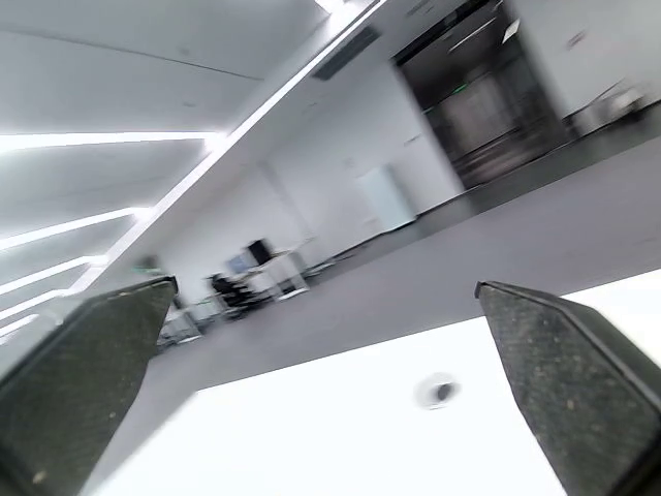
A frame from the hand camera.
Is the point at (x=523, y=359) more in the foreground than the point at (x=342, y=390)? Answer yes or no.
yes
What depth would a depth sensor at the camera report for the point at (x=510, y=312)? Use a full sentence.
From the lens, the point at (x=510, y=312) is about 8 cm away.
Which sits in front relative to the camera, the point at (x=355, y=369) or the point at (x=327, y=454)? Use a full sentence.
Of the point at (x=355, y=369) and the point at (x=327, y=454), the camera is closer to the point at (x=327, y=454).
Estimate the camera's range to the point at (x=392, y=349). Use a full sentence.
The distance between the lens and the point at (x=392, y=349) is 48 cm.
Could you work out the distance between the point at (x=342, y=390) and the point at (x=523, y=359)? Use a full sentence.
As the crow flies, the point at (x=342, y=390) to the point at (x=523, y=359) is 41 cm.
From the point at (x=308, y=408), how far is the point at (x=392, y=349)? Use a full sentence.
The distance from the point at (x=308, y=408) to the point at (x=392, y=349) is 15 cm.
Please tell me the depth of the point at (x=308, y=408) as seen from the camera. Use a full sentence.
By my estimate, the point at (x=308, y=408) is 46 cm from the camera.
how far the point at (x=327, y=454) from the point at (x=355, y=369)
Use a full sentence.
In the real scene, the point at (x=327, y=454) and the point at (x=355, y=369) are separated by 15 cm, point to point.
